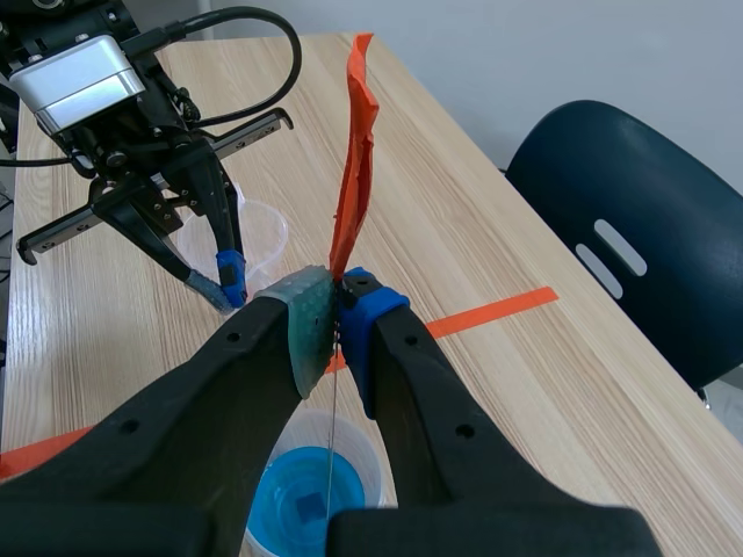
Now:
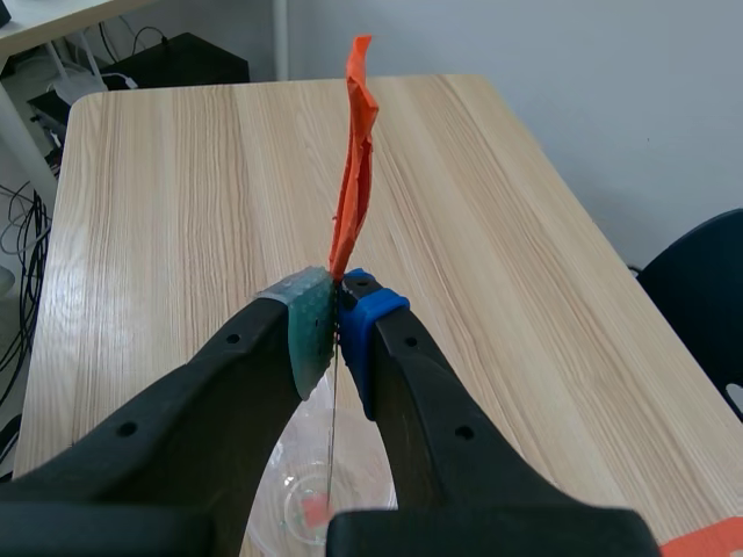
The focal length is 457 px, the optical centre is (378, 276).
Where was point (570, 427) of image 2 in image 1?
[433, 245]
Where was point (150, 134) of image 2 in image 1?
hidden
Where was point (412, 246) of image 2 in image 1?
[315, 145]
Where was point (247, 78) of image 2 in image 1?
hidden
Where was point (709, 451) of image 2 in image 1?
[534, 254]
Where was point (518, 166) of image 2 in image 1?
[401, 93]
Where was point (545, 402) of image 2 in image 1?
[415, 232]
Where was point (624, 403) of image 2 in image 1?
[474, 230]
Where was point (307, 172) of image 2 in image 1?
[228, 101]
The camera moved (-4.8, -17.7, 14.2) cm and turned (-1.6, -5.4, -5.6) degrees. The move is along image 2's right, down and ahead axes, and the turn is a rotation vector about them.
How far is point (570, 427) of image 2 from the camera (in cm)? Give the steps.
Same point in image 1: (433, 245)
Lens distortion: small
Corrected for the turn = (433, 245) rotated by (1.6, 5.4, 5.6) degrees = (481, 239)
Disparity in y = 239 − 427 = -188 px
Pixels from centre = 239 − 276 = -37 px
Depth = (focal length × move down − pixels from centre × move ahead) ÷ disparity = (457 × (-17.7) − (-37) × 14.2) ÷ (-188) = (-8088.9 − (-525.4)) ÷ (-188) = -7563.5 ÷ (-188) = 40.2 cm
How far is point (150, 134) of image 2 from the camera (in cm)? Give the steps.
Same point in image 1: hidden, so can't triangulate
Estimated depth ≈ 57.5 cm
